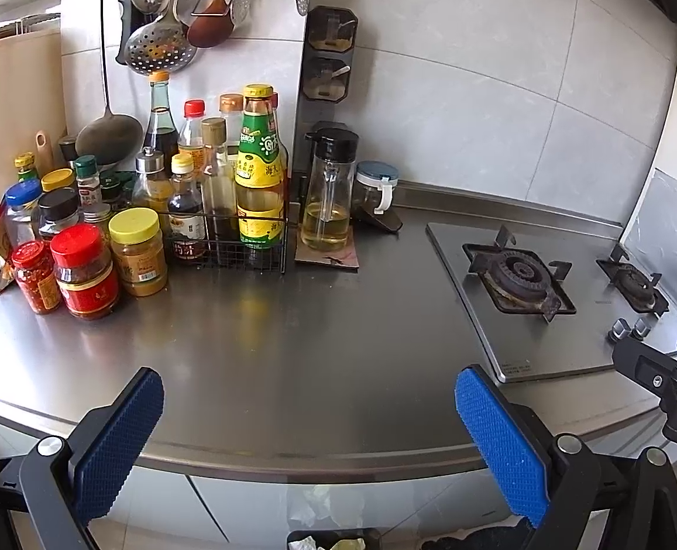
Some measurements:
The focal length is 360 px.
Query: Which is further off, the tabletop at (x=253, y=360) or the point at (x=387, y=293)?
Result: The point at (x=387, y=293)
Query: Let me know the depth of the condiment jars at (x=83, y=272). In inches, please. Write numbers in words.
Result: Fourteen inches
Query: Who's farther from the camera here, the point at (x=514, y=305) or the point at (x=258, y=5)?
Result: The point at (x=514, y=305)
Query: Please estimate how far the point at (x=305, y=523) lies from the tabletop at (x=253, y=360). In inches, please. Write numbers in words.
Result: Fifteen inches
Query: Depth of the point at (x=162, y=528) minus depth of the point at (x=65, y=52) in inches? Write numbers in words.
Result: Eleven inches
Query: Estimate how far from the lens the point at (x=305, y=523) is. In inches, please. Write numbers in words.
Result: Twenty-two inches
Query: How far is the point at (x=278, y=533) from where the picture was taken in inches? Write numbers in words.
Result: Twenty-five inches
